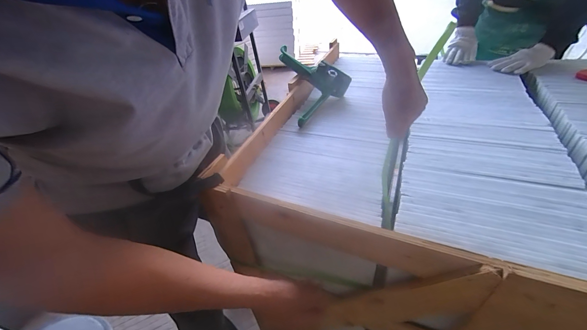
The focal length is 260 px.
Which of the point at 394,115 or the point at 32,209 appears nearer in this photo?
the point at 32,209

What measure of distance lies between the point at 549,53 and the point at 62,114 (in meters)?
1.371

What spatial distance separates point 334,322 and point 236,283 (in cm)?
35.7

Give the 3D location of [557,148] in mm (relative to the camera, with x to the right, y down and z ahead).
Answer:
(580, -36, 578)

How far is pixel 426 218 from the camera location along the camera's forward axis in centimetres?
47.5

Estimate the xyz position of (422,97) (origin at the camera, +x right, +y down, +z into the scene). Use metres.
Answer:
(0.239, -0.124, 0.488)

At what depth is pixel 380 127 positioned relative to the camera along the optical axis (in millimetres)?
726

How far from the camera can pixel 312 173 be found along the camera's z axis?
59.5 centimetres

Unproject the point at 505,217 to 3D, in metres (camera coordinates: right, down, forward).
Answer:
(0.370, 0.092, 0.460)

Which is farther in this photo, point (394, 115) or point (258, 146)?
point (258, 146)

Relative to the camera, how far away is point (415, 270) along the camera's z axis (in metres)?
0.408

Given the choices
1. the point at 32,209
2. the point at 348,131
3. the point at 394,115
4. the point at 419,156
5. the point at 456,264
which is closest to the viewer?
the point at 32,209

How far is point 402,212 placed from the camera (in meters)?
0.488

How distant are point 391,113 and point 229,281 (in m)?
0.379

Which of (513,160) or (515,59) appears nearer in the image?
(513,160)

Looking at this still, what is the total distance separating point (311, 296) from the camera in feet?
1.371

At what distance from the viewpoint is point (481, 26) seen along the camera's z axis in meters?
1.138

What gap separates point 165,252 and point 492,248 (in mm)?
490

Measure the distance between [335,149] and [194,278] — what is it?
0.441 meters

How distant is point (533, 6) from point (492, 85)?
406mm

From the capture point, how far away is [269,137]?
716 millimetres

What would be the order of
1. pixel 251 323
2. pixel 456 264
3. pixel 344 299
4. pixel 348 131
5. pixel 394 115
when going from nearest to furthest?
pixel 456 264, pixel 394 115, pixel 344 299, pixel 348 131, pixel 251 323

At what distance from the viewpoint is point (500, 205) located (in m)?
0.480
